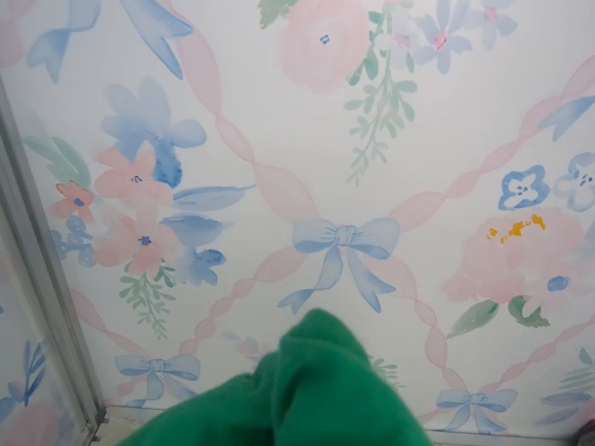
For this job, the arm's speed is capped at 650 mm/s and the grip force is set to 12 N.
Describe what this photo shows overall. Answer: A pale surface is covered in a watercolour-style pattern of pink and blue flowers, green leaves, twisted pink ribbons and blue bows. Something soft and green rises into view at the bottom centre. A metallic-looking strip runs down the left side.
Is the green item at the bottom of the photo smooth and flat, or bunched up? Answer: Bunched up
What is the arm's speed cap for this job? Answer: The arm's speed is capped at 650 mm/s.
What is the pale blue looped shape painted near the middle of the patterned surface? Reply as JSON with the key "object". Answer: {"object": "ribbon bow"}
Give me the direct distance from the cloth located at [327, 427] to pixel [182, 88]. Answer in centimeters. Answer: 37.1 centimeters.
